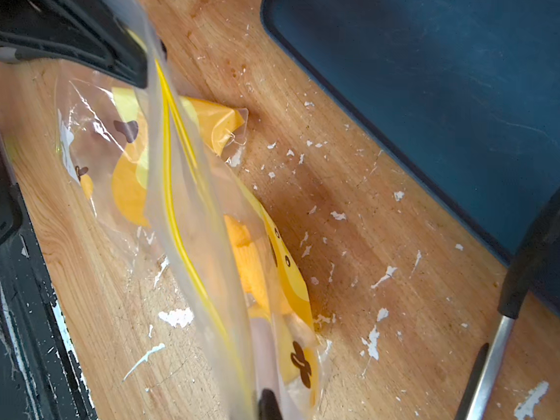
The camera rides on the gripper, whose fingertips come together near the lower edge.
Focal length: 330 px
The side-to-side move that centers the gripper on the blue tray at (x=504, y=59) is 170 millimeters right.
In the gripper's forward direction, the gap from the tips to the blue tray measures 190 millimeters.
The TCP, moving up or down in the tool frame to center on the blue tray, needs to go 79 millimeters up.
